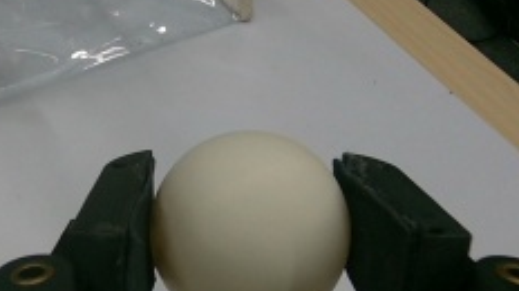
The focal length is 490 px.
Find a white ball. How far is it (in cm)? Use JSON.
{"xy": [249, 211], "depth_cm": 8.1}
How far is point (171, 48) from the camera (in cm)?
32.9
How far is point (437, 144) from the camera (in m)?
0.318
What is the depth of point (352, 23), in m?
0.377
